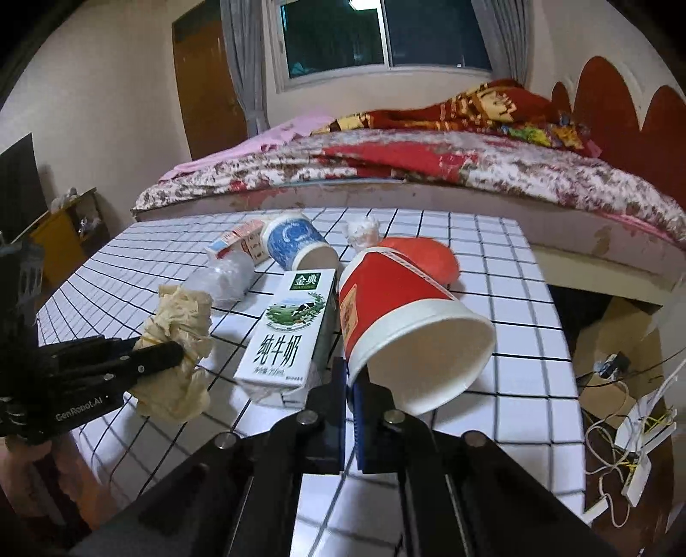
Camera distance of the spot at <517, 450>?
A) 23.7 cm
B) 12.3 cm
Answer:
B
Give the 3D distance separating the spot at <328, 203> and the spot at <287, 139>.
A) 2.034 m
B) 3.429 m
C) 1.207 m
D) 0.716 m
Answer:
D
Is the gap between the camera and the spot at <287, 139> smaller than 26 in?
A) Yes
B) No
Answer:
B
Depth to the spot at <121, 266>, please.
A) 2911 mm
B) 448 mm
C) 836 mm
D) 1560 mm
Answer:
B
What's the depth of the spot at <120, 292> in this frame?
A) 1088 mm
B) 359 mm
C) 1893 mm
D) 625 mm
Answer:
B
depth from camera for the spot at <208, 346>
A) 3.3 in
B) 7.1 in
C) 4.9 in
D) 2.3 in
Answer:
B
